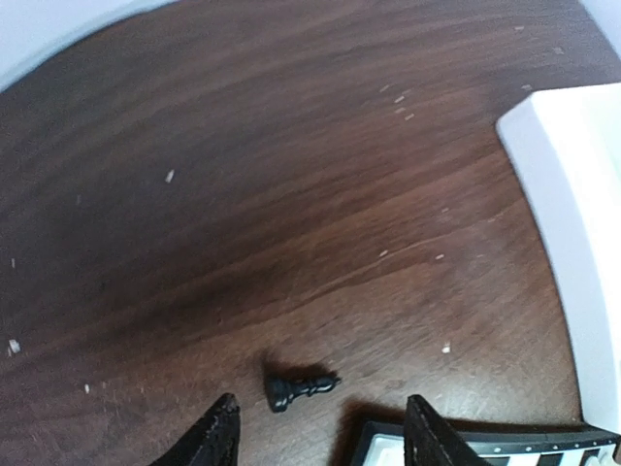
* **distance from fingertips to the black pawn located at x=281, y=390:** 64 millimeters
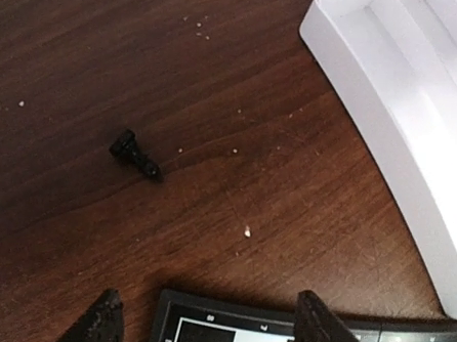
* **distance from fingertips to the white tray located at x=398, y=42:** 268 millimeters
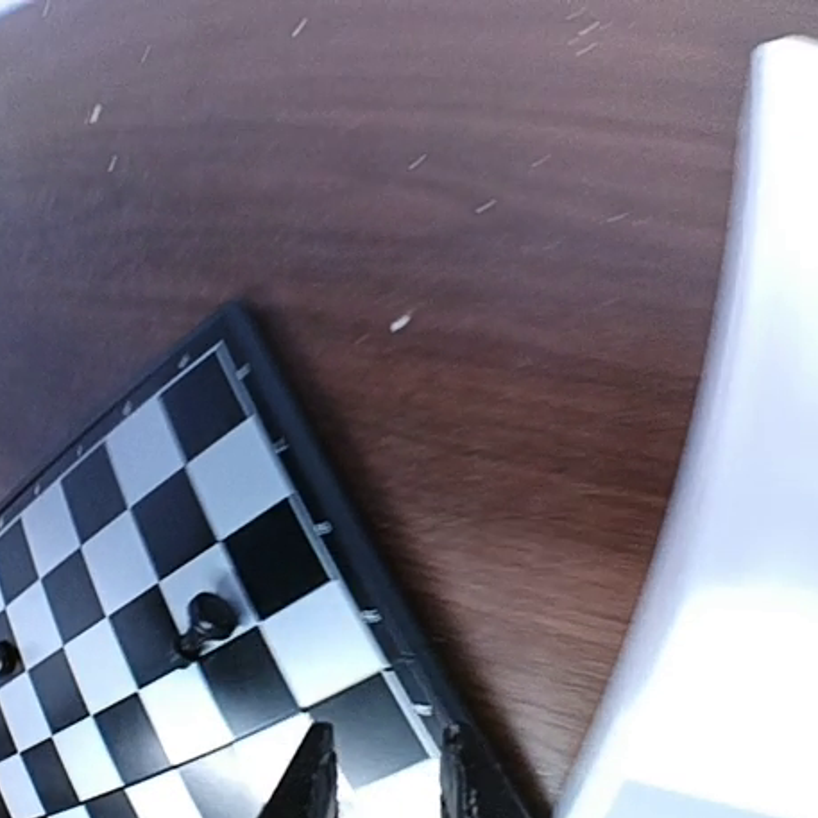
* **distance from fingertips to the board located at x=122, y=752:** 168 millimeters
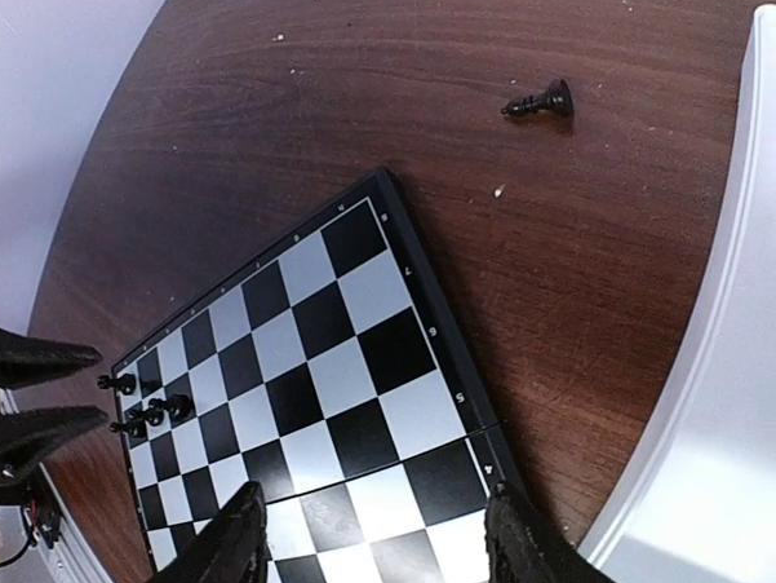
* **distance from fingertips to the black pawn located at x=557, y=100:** 197 millimeters
